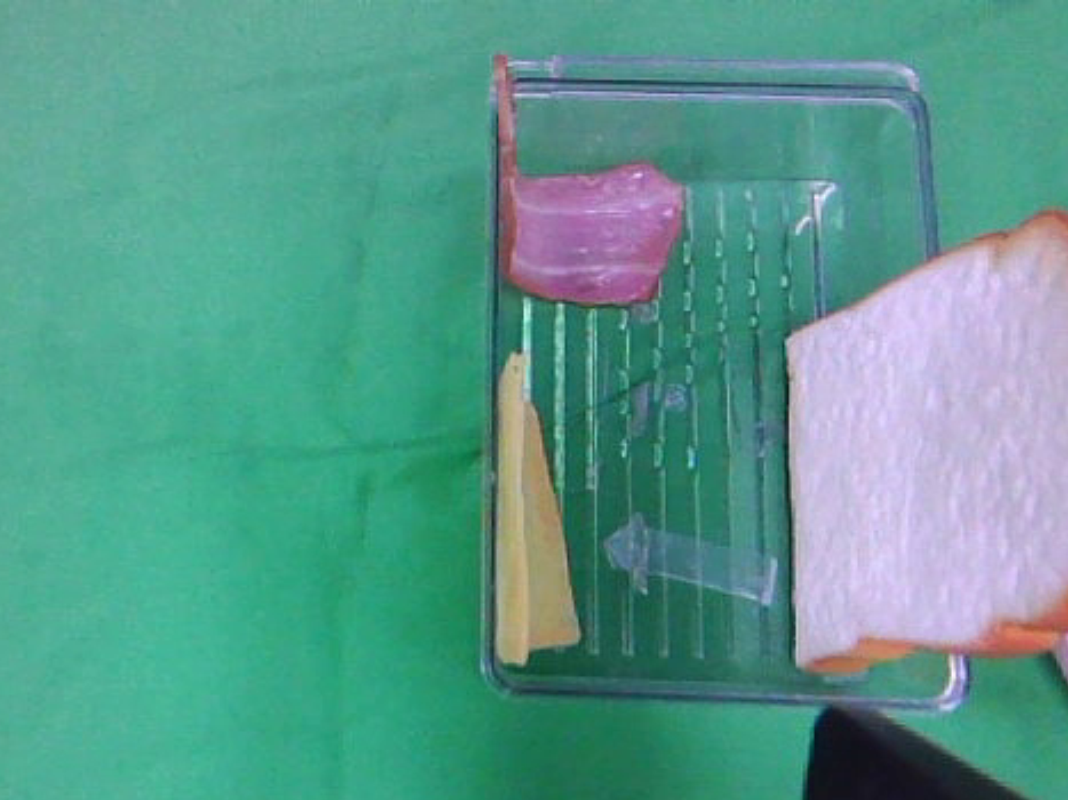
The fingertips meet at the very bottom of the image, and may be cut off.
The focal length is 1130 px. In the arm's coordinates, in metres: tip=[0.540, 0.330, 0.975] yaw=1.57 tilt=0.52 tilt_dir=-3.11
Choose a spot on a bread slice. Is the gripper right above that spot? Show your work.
Bread slice: pixel (947, 428)
Spot straight below the gripper: (365, 718)
Offset right in the image ≈ 0.148 m
Offset up in the image ≈ 0.078 m
Image right, in the arm's axes = (cos(yaw), sin(yaw)) = (cos(1.57), sin(1.57)) = (0.001, 1.000)
Image up, in the arm's axes = (-sin(yaw), cos(yaw)) = (-1.000, 0.001)
Move = offset right × image right + offset up × image up = 0.148 × (0.001, 1.000) + 0.078 × (-1.000, 0.001) = (-0.078, 0.148) m
Target = tip + move = (0.540, 0.330) + (-0.078, 0.148) = (0.462, 0.478) m
Distance to move = √((-0.078)² + 0.148²) = 0.167 m
Lined up (within 0.02 m)? 0.167 ≥ 0.02, so no
